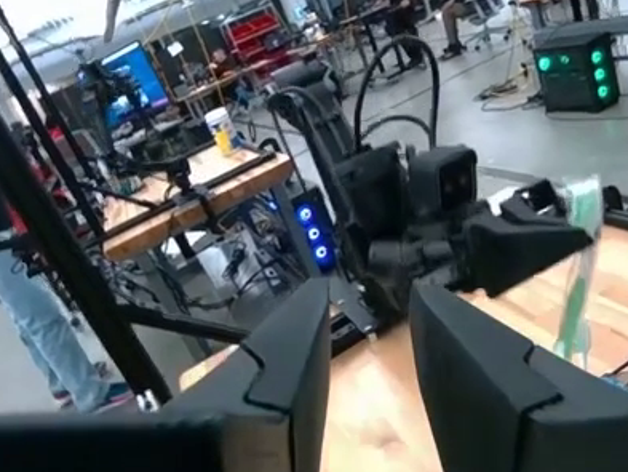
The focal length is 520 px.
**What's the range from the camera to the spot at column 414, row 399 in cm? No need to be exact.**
Around 66 cm

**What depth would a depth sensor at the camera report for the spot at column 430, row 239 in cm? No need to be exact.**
Around 42 cm

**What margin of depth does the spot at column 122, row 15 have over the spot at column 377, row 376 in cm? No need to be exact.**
Around 419 cm

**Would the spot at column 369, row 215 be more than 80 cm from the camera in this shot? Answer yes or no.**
No

